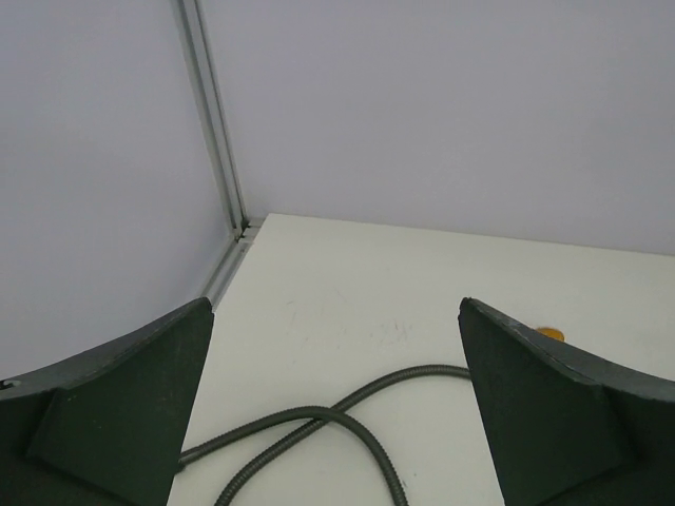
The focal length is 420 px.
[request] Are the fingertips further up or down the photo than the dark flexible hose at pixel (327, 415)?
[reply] up
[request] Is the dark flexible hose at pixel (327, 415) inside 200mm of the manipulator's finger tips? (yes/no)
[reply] no
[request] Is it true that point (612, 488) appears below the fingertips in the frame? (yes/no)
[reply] yes
